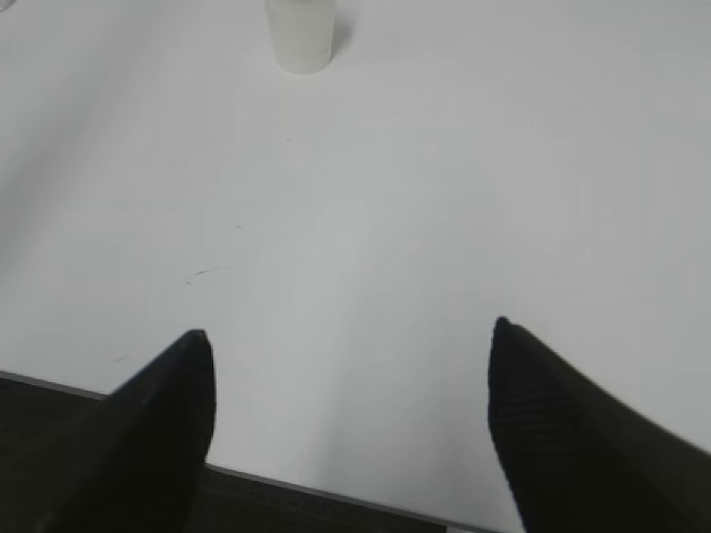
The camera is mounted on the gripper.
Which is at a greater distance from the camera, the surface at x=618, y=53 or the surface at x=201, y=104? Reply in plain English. My answer is the surface at x=618, y=53.
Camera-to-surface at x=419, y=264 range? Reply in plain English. Roughly 39.9cm from the viewpoint.
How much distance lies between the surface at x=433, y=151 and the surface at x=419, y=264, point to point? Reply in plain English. Best guess: 11.7cm.
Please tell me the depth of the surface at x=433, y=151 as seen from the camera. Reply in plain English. About 46.5cm from the camera.
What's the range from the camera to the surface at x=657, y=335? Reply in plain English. I'd say 37.6cm.
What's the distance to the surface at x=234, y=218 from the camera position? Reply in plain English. Maybe 41.4cm.
